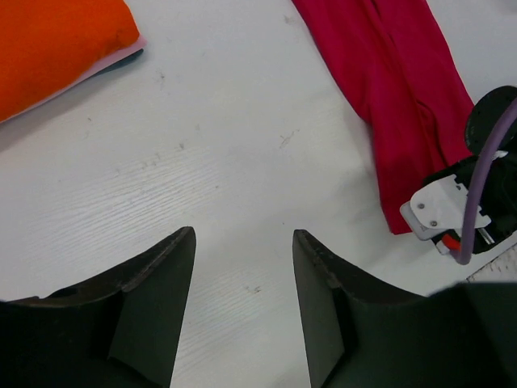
Operator: Does the red cloth located at (384, 52) appear on the right-hand side relative to the gripper?
Robot: yes
Operator: how far from the orange cloth located at (52, 40) are the gripper tips right now
Answer in millimetres. Reply in plain English.
Robot: The gap from the gripper tips to the orange cloth located at (52, 40) is around 263 millimeters.
Operator: What's the along-axis gap between the gripper tips and the red cloth located at (384, 52) in millimetres? Reply in plain English.
Robot: The forward offset of the red cloth located at (384, 52) from the gripper's fingertips along the gripper's axis is 360 millimeters.
